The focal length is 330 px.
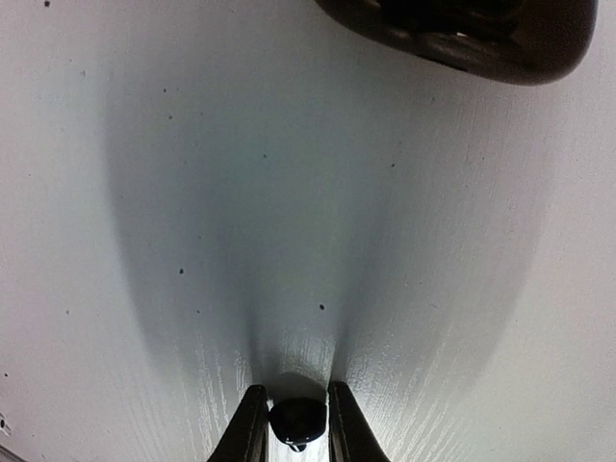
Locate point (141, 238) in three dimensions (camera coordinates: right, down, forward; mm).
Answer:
(-40, 2, 77)

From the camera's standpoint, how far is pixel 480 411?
0.095m

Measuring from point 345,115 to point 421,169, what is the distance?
19 millimetres

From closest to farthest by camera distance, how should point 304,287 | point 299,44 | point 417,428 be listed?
point 299,44
point 304,287
point 417,428

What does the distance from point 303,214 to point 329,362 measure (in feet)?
0.145

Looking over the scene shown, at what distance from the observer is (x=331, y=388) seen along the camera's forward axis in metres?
0.089

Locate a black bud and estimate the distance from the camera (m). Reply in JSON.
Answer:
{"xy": [296, 422], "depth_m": 0.091}

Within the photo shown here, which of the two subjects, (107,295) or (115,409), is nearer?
(107,295)

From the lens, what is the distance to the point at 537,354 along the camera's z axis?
83 millimetres

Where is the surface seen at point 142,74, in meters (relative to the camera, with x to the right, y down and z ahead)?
(-0.035, -0.034, 0.061)

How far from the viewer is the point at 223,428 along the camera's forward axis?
0.106m

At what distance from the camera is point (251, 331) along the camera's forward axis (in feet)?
0.280

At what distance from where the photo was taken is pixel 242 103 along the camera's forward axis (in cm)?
6.3

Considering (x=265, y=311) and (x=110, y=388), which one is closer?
(x=265, y=311)

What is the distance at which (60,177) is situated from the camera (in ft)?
0.237

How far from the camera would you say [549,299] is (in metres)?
0.075

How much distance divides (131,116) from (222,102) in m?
0.022

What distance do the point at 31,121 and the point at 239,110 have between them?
0.062m
